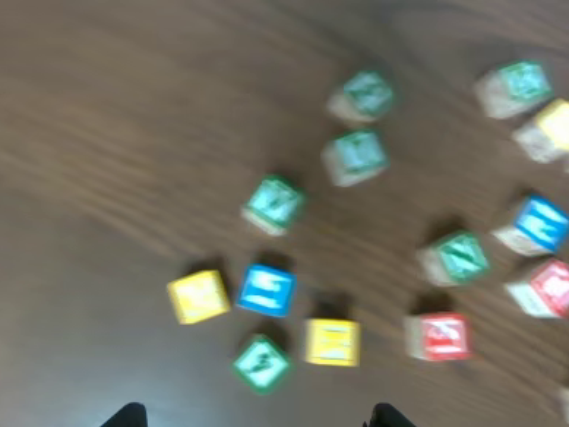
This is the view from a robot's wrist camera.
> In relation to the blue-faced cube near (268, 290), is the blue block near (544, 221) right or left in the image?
right
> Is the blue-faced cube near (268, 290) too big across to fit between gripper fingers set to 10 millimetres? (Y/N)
Y
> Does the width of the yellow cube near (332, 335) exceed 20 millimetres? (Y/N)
Y
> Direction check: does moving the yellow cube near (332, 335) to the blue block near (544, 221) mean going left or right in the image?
right
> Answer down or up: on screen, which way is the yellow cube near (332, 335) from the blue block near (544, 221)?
down
